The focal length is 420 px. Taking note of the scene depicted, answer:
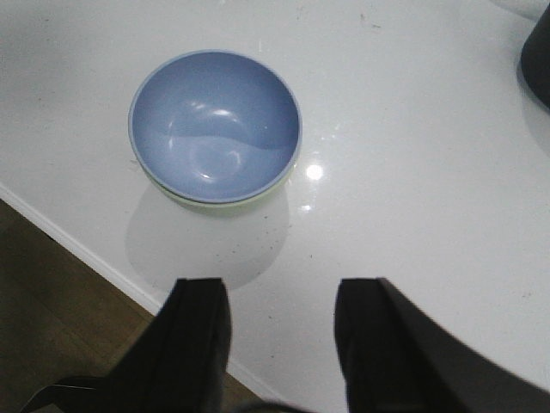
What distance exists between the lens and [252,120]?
15.31 inches

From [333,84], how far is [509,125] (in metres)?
0.18

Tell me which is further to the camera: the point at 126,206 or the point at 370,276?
the point at 126,206

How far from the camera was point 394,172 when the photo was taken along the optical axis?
401 millimetres

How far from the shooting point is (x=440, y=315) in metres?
0.34

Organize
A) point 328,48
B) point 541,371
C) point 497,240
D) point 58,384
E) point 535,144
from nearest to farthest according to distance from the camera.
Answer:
point 541,371
point 497,240
point 535,144
point 328,48
point 58,384

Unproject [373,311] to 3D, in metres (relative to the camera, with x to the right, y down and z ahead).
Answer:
(0.023, 0.026, 0.098)

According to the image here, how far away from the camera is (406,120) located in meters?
0.43

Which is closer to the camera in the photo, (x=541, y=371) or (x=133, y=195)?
(x=541, y=371)

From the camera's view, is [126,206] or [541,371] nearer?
[541,371]

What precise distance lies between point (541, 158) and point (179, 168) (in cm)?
34.5

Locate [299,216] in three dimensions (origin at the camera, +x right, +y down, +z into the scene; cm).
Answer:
(2.4, 1.8, 37.6)

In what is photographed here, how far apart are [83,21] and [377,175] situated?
1.238 ft

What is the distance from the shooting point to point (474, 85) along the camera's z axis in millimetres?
457

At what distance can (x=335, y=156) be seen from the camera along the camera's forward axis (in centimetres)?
40.9

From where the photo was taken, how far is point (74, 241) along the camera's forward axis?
14.26 inches

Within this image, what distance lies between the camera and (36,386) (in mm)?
1015

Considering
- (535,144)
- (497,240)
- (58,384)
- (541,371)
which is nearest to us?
(541,371)

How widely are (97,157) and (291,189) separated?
18.6 cm

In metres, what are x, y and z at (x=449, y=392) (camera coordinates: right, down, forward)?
(0.029, 0.032, 0.070)

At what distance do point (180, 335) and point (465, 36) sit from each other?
52.0 centimetres

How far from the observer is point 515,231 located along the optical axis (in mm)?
374

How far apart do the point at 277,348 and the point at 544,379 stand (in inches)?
7.84
